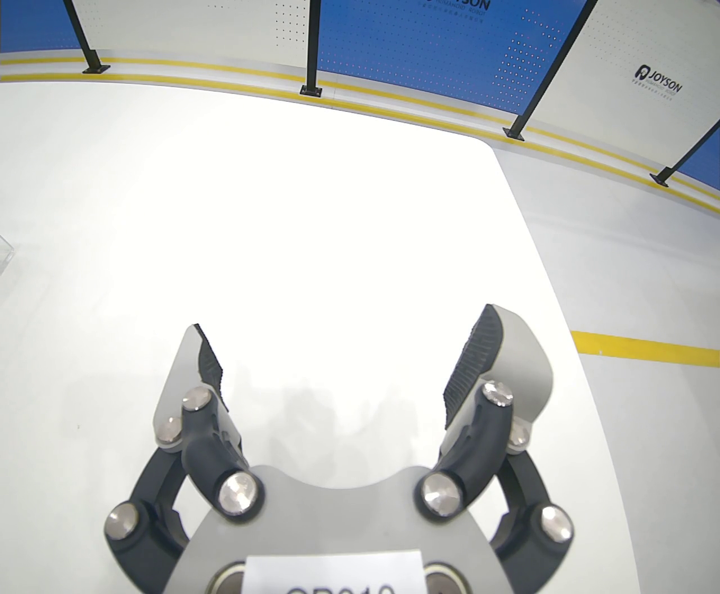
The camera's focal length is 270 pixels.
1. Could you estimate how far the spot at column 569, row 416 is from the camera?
21.5 cm.
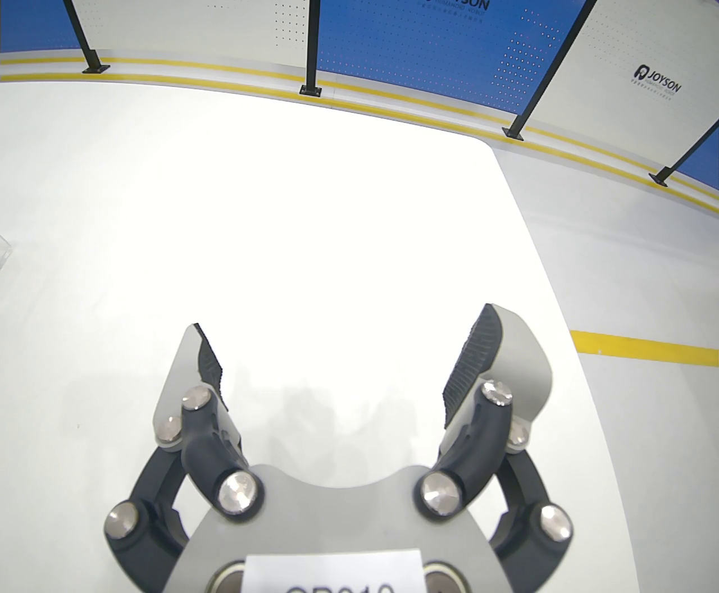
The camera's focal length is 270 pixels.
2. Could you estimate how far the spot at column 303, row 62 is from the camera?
148.0 cm.
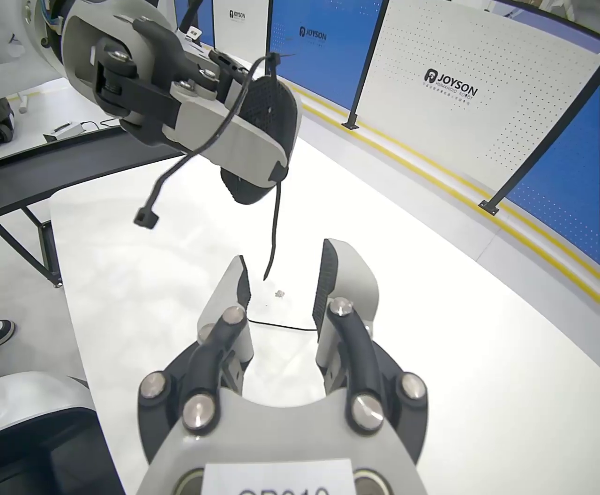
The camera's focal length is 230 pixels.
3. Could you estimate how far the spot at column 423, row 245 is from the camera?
43.4 cm.
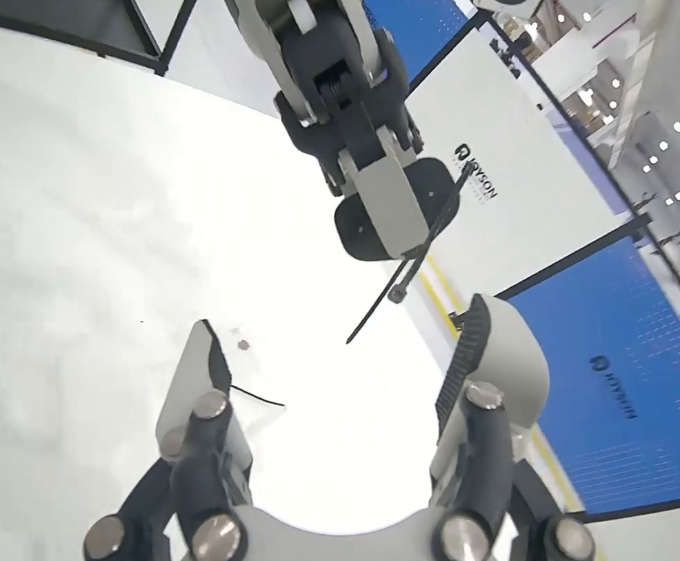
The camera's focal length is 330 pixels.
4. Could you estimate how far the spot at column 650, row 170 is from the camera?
484.8 cm.
